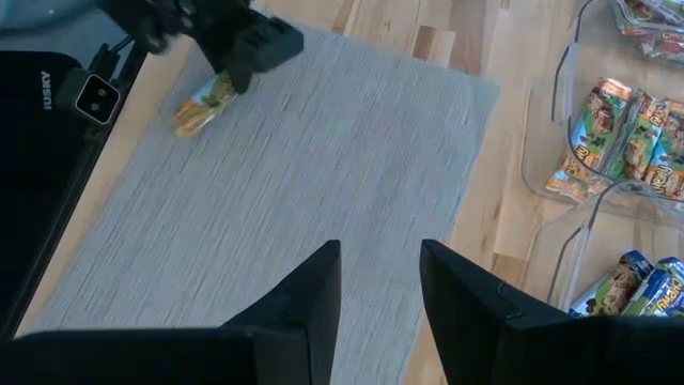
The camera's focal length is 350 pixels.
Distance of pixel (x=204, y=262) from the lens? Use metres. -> Roughly 0.363 m.
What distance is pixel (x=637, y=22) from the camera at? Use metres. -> Roughly 0.406 m.
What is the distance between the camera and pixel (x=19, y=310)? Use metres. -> Roughly 0.357 m.
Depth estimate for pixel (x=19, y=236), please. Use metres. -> Roughly 0.368 m.
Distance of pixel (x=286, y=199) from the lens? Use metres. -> Roughly 0.376 m.
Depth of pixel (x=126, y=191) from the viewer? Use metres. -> Roughly 0.385 m.
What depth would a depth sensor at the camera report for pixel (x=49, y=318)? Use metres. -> Roughly 0.356 m.
